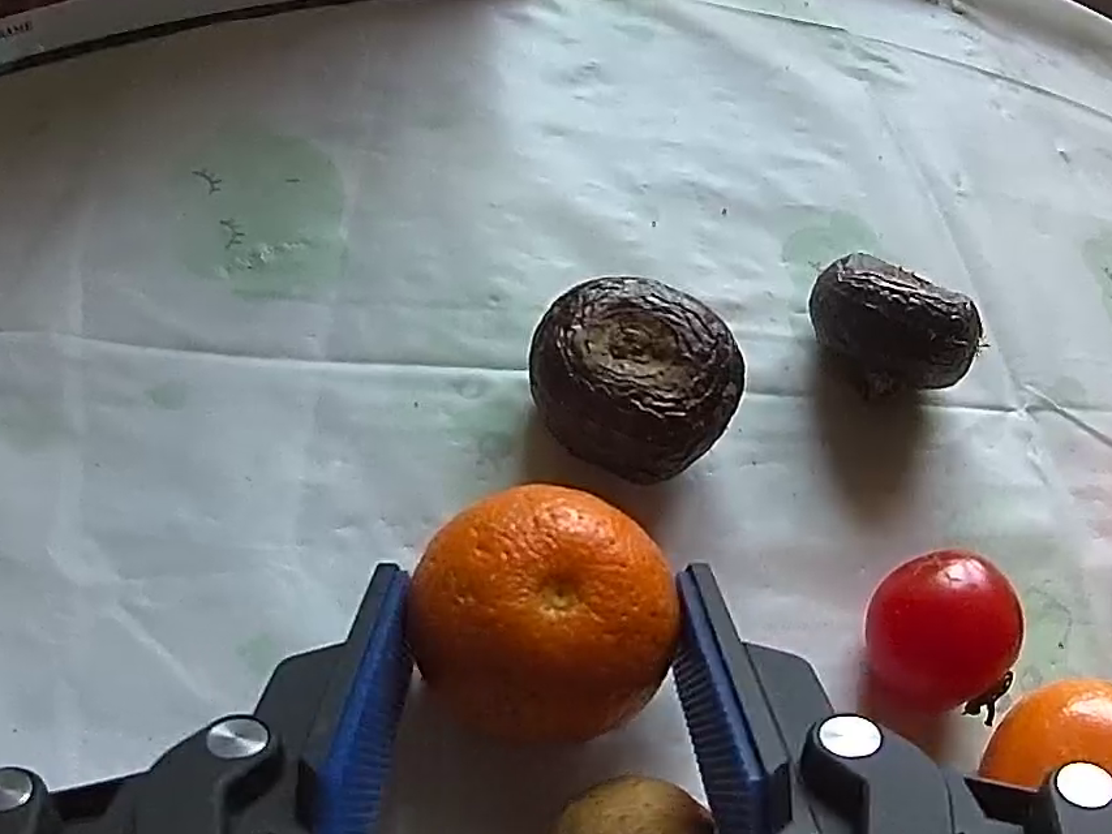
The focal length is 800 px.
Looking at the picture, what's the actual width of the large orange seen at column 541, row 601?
~0.037 metres
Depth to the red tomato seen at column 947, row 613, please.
~0.118 metres
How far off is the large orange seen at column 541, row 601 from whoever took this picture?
~0.102 metres
